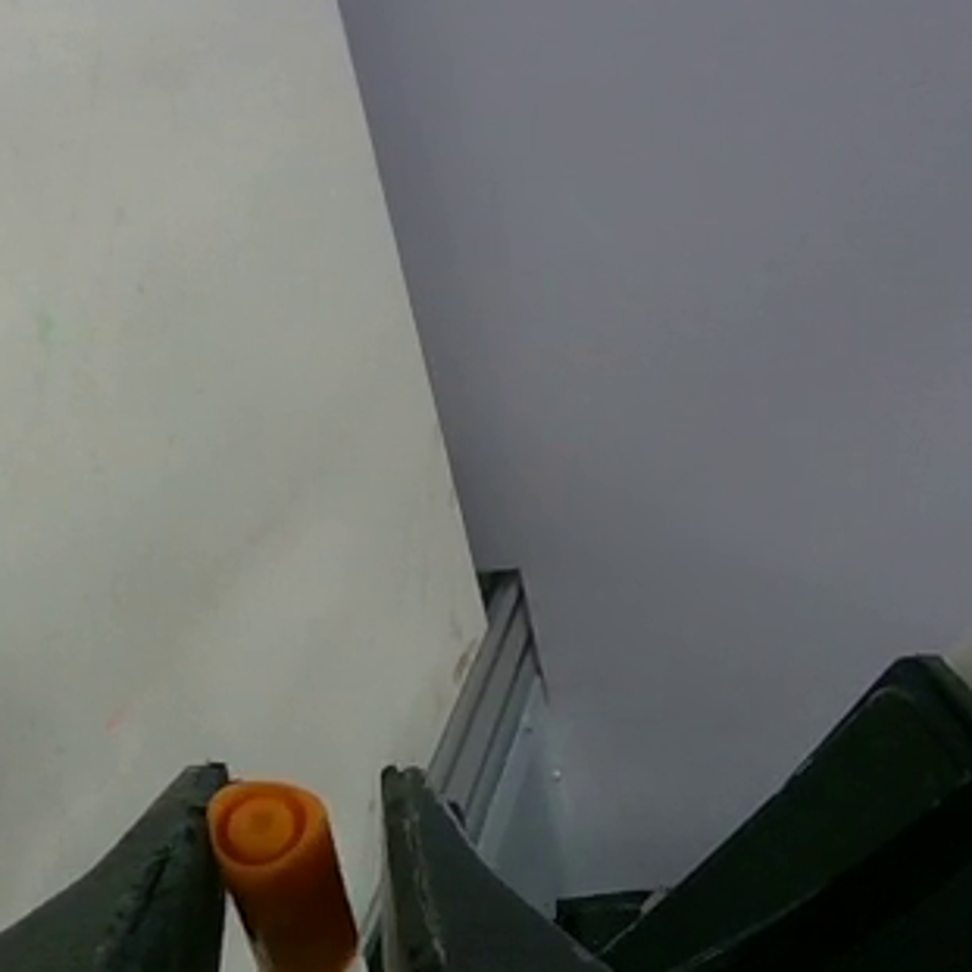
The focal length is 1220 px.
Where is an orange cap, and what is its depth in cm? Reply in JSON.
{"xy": [267, 826], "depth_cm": 12.5}
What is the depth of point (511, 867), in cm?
70.7
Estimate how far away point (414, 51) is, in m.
0.617
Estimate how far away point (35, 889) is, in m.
0.318
